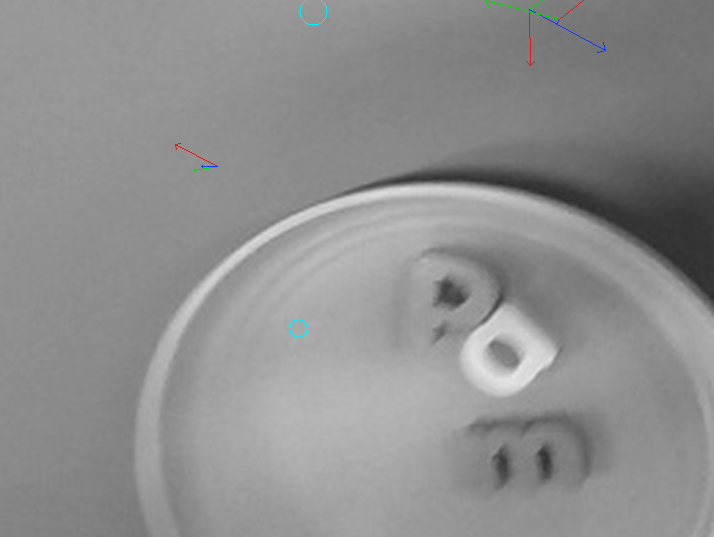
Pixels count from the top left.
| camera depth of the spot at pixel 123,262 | 36.5 cm |
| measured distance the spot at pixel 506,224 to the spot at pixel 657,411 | 7.7 cm |
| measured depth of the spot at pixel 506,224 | 31.2 cm |
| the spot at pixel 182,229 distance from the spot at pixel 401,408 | 9.0 cm |
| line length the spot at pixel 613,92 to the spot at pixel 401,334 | 10.1 cm |
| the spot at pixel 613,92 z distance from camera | 30.3 cm |
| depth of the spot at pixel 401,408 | 35.0 cm |
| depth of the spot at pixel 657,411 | 32.5 cm |
